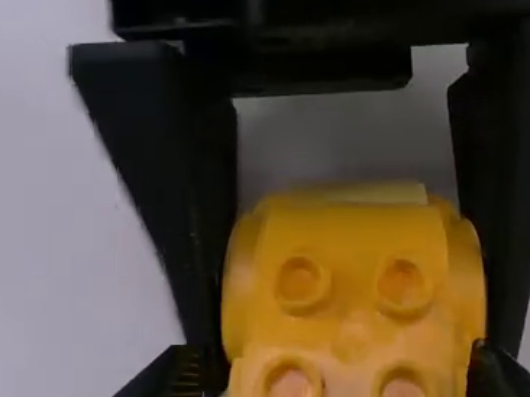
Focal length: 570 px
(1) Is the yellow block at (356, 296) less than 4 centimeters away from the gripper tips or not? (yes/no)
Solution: Yes
